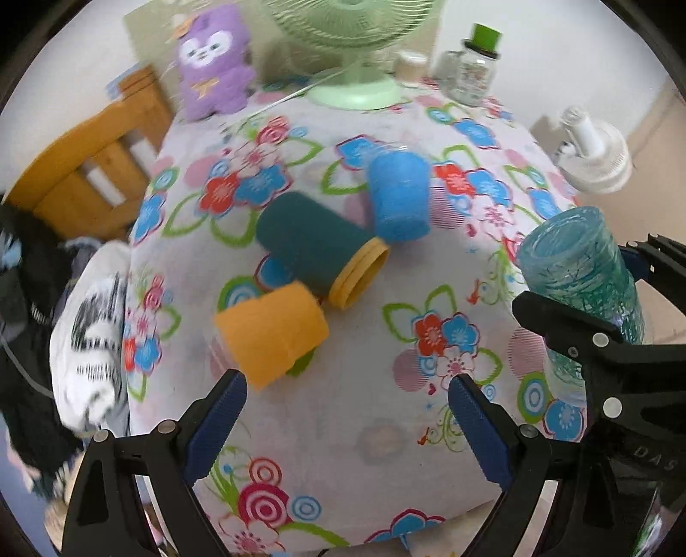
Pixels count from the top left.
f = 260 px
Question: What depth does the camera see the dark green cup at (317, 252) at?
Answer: Around 19.9 cm.

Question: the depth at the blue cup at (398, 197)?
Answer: Around 21.9 cm.

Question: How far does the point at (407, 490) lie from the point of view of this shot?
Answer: Around 18.5 cm.

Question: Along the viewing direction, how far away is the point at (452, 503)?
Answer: Around 17.9 cm.

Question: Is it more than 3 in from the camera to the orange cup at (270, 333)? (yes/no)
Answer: Yes.

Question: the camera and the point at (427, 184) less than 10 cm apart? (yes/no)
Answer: No.

